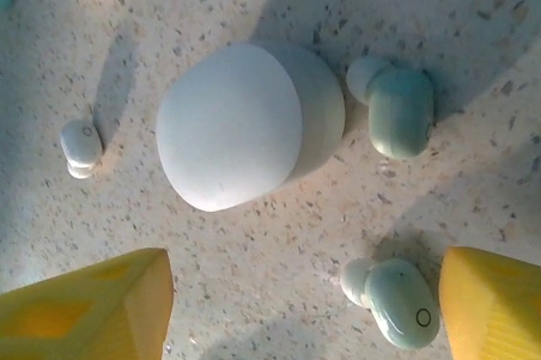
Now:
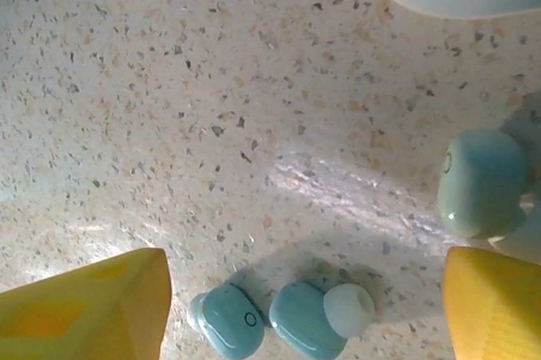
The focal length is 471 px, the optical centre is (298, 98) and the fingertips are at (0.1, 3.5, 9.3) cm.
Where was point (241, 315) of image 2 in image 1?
out of view
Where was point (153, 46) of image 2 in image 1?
[115, 215]
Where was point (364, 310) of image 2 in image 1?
out of view
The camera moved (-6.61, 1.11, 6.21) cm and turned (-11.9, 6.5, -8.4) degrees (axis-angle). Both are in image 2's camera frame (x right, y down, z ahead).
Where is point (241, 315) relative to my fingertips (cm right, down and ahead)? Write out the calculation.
Match in image 1: out of view, so can't triangulate
Estimated depth ≈ 13.5 cm
Right of the camera = (x - centre x) · depth / focal length = (241 - 298) · 13.5 / 471 = -1.6 cm
Down from the camera = (y - centre y) · depth / focal length = (315 - 98) · 13.5 / 471 = 6.2 cm
From the fingertips = (right, down, depth) - fingertips = (-1.6, 6.2, 13.5) - (0.1, 3.5, 9.3) = (-1.7, 2.7, 4.2) cm
If I closed now, would that point be between the fingertips? no
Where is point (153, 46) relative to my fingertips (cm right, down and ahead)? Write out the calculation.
Match in image 1: (115, 215)
Lens distortion: small
Corrected for the turn = (115, 215) rotated by (11.9, -6.5, 8.4) degrees = (47, 86)
Shift in x = 47 - 153 = -106 px
Pixels from centre = 47 - 298 = -251 px
Depth = (focal length · move right - pixels from centre · move ahead) / shift = (471 · (-6.61) - (-251) · 6.21) / (-106) = (-3113.31 - (-1558.71)) / (-106) = -1554.6 / (-106) = 14.7 cm
Right of the camera = (x - centre x) · depth / focal length = (153 - 298) · 14.7 / 471 = -4.5 cm
Down from the camera = (y - centre y) · depth / focal length = (46 - 98) · 14.7 / 471 = -1.6 cm
From the fingertips = (right, down, depth) - fingertips = (-4.5, -1.6, 14.7) - (0.1, 3.5, 9.3) = (-4.6, -5.1, 5.4) cm
If I closed now, would that point be between the fingertips? no
